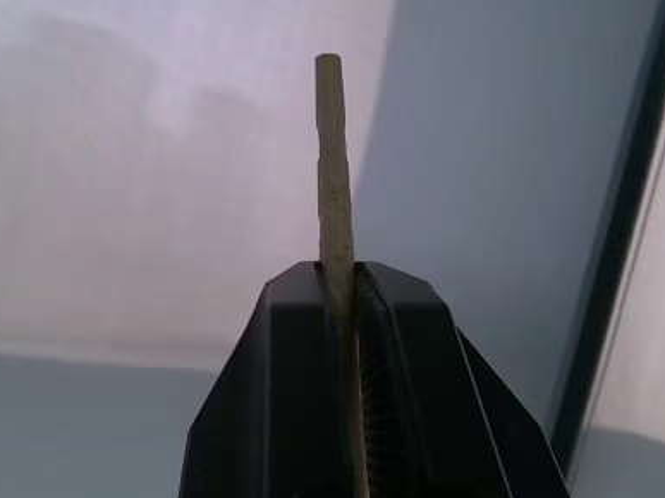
camera range to the spot at pixel (396,406) - 7.0cm.
camera range to the spot at pixel (401,378) - 7.0cm.
depth to the spot at pixel (390,303) - 7.8cm.
distance from the spot at pixel (396,406) to the spot at pixel (409,364) - 0.4cm.
